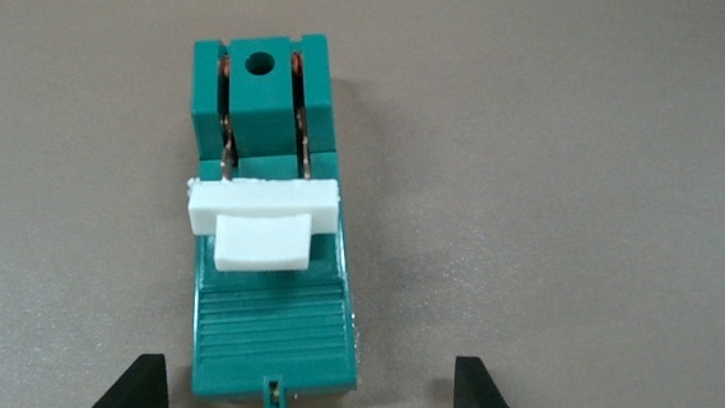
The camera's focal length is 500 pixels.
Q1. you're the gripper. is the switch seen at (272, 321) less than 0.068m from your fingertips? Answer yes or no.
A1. yes

